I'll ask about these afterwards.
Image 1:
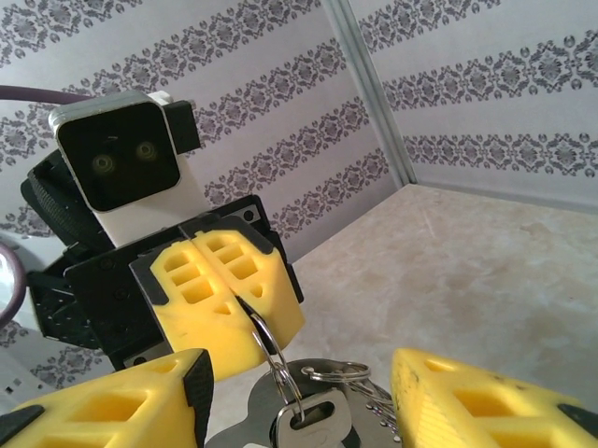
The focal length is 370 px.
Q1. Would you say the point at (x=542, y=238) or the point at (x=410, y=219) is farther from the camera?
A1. The point at (x=410, y=219) is more distant.

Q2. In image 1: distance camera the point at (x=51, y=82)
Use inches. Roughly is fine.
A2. I'd estimate 25 inches.

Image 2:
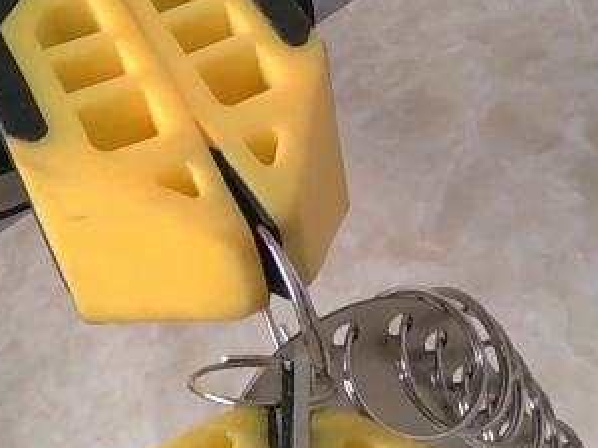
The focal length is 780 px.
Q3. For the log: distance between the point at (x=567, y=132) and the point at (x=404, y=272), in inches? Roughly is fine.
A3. I get 6 inches.

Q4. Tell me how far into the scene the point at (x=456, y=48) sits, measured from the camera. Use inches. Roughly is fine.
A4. I'd say 25 inches.

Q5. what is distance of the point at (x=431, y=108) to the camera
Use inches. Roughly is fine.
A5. It's 23 inches away.

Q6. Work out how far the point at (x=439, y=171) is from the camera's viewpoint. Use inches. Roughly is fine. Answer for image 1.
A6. Approximately 32 inches.

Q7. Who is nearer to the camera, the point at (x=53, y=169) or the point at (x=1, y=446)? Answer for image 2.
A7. The point at (x=53, y=169) sits closer.

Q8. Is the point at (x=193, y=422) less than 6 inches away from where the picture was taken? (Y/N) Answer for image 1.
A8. Y

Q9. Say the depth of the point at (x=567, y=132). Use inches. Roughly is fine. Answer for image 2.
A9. Roughly 20 inches.

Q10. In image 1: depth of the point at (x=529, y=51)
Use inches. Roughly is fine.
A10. The camera is 20 inches from the point at (x=529, y=51).

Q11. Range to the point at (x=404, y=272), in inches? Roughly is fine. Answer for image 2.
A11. 19 inches or so.

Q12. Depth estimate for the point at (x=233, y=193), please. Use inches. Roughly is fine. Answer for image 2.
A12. The camera is 4 inches from the point at (x=233, y=193).

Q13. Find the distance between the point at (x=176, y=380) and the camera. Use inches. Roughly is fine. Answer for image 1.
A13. The camera is 3 inches from the point at (x=176, y=380).

